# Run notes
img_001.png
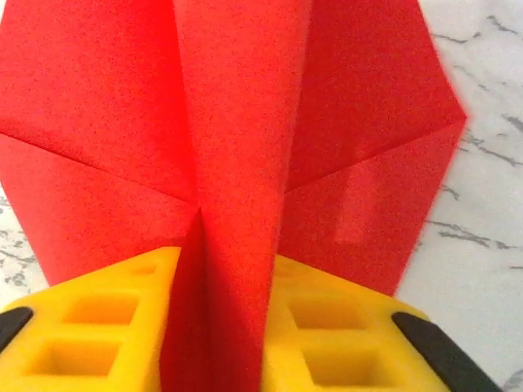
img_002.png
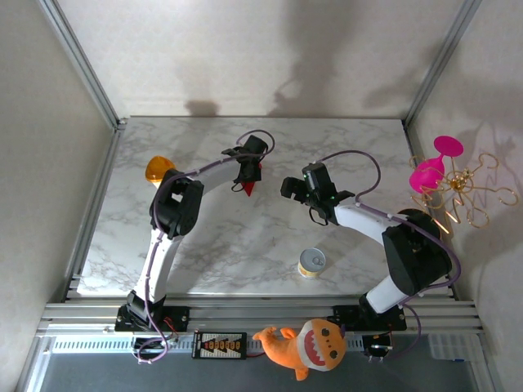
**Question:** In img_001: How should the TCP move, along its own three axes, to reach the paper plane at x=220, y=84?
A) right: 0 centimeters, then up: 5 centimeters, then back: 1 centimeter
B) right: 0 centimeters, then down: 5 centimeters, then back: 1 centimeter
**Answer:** A

